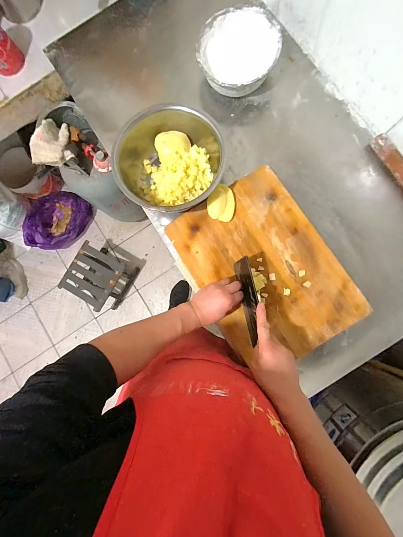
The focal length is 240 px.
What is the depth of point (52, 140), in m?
0.749
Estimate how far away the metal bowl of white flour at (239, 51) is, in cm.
59.4
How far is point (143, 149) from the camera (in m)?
0.531
